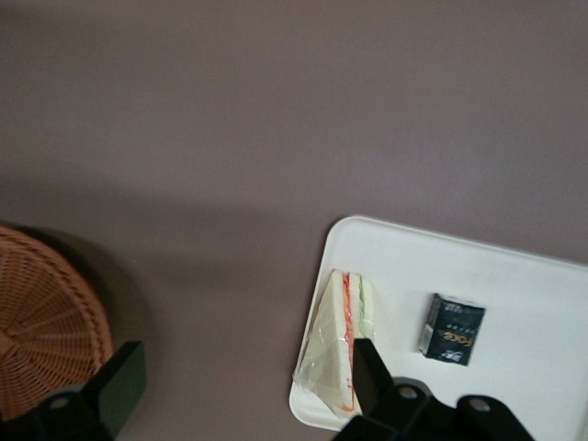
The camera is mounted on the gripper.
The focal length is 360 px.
Operator: How far back from the lens is the spot at pixel (196, 177)? In millimeters, please. Just the number.
Robot: 414
Operator: How far away does the spot at pixel (471, 255) sit from the point where this was shot? In millimeters, please. Just the number.
Robot: 427
Operator: What's the camera depth reading for the spot at pixel (546, 412)? In millimeters, please. Just the number.
Robot: 452
Operator: What is the distance between the spot at pixel (196, 177) and the spot at pixel (524, 114), measured point to point? In millimeters, please. Just the number.
Robot: 387
